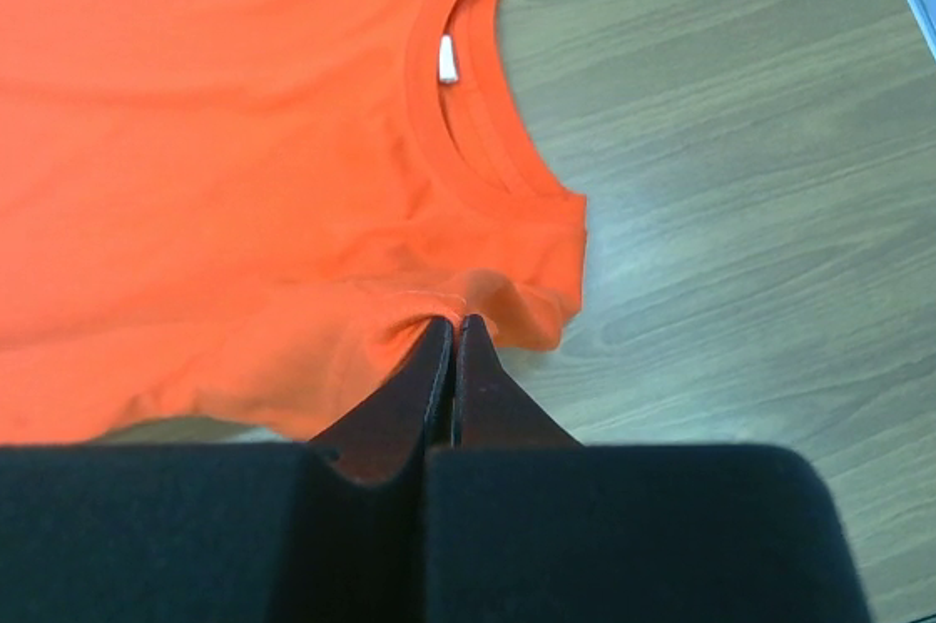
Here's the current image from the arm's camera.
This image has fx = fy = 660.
Carrying the orange t-shirt @ (x=221, y=186) to the small white label @ (x=448, y=65) means a horizontal move to the right in the frame.
the on-screen vertical direction for getting the orange t-shirt @ (x=221, y=186) to the small white label @ (x=448, y=65) is up
